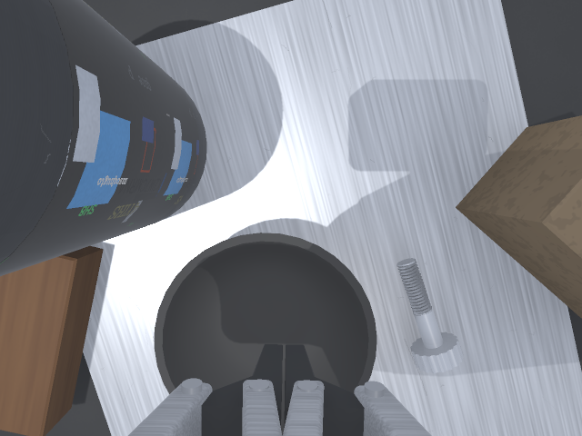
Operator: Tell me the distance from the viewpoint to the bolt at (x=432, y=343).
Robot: Approx. 0.163 meters.
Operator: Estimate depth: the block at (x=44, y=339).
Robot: Approx. 0.151 meters.
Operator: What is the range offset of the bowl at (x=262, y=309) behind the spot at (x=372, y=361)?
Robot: Approx. 0.023 meters.
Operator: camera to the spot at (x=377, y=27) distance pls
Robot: Approx. 0.164 meters.
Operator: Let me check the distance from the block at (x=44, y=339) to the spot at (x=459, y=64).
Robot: Approx. 0.193 meters.
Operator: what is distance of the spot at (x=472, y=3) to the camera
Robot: Approx. 0.163 meters.
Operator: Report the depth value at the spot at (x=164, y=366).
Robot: Approx. 0.147 meters.
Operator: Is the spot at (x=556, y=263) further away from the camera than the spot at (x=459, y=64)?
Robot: No.
